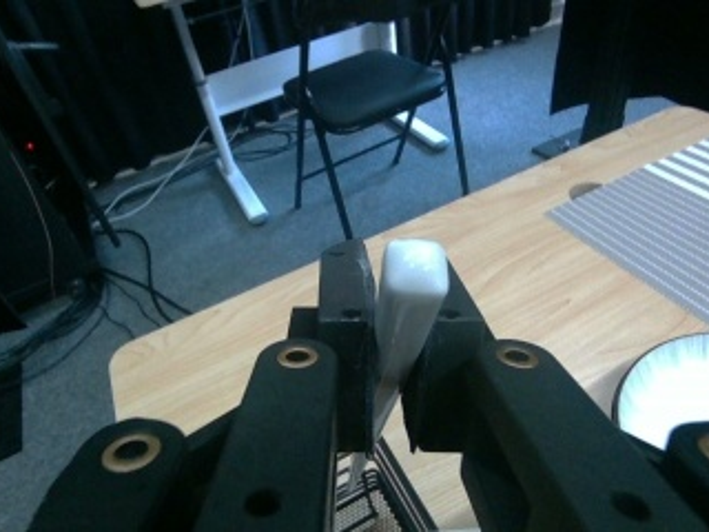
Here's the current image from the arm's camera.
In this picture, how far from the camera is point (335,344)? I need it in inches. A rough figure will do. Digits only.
3
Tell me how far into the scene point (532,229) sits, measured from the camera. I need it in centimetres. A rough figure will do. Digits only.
53
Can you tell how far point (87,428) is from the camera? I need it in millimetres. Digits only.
1113
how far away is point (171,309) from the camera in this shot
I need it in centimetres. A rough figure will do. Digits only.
139
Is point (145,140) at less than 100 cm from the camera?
No
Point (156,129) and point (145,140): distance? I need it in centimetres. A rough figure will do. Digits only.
7
